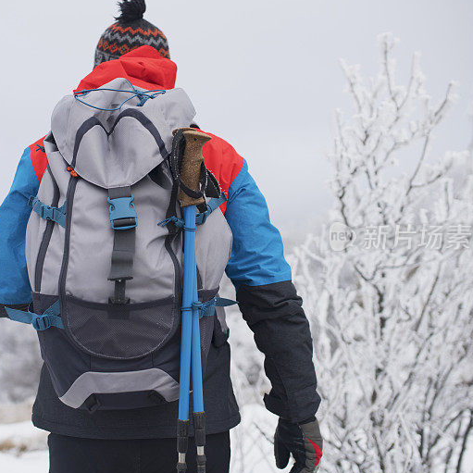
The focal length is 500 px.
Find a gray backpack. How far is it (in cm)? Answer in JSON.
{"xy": [116, 248], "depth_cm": 79.9}
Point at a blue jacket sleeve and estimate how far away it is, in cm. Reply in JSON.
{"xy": [271, 302], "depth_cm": 97.9}
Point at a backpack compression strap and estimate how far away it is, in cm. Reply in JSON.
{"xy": [121, 240], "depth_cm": 80.6}
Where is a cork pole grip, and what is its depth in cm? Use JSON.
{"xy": [192, 164], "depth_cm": 84.0}
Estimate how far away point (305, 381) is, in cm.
99.7
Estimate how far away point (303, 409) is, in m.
0.99
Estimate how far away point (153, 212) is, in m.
0.86
